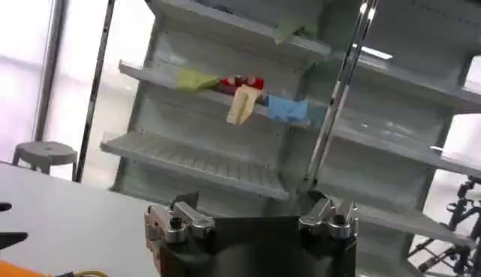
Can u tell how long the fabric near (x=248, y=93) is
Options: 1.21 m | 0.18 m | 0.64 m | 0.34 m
0.18 m
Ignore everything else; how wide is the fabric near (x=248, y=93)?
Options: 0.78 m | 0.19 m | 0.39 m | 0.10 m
0.10 m
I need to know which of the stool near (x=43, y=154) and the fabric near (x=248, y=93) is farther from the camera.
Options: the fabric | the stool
the stool
